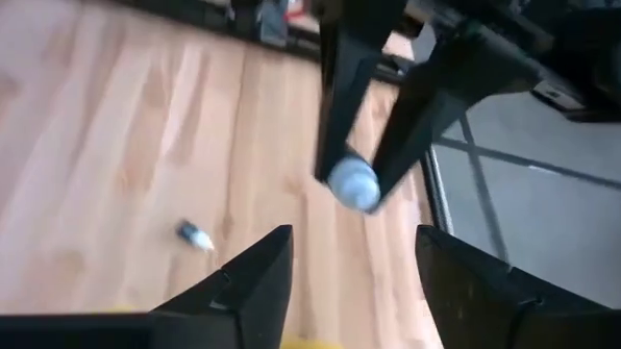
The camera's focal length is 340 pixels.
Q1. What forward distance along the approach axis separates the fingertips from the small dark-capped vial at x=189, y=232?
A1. 276 millimeters or so.

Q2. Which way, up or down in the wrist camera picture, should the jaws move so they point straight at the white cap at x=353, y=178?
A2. In the picture, up.

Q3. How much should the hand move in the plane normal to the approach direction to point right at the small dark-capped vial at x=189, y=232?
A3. The gripper should go 185 millimeters left and 147 millimeters down.

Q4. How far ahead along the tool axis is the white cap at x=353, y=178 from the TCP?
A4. 25 millimeters.

